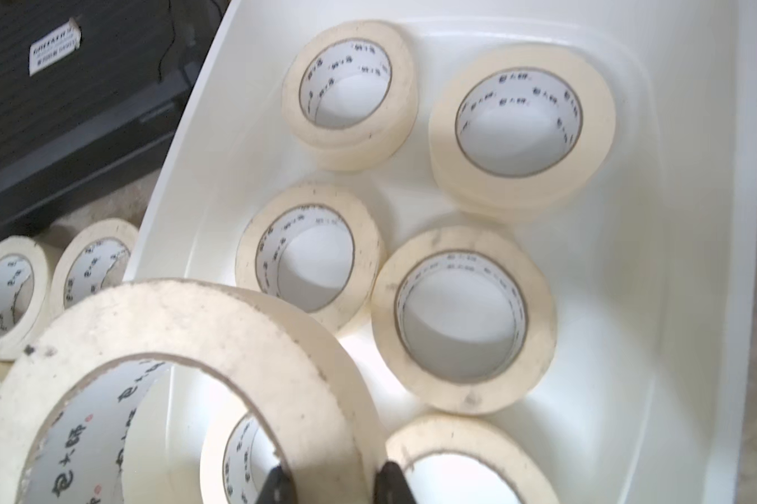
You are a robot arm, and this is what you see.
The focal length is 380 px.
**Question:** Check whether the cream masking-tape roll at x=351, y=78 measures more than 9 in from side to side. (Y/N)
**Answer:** N

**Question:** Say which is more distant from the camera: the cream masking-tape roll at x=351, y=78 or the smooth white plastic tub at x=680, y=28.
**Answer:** The cream masking-tape roll

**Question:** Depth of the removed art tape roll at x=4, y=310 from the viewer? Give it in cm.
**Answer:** Approximately 40.9 cm

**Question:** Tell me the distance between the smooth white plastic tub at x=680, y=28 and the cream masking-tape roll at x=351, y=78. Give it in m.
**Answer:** Approximately 0.232 m

